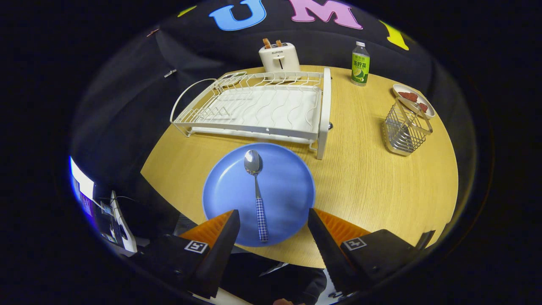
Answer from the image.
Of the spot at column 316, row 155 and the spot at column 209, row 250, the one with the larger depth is the spot at column 316, row 155.
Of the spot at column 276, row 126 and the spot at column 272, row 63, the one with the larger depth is the spot at column 272, row 63.
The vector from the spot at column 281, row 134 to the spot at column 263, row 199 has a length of 12 centimeters.
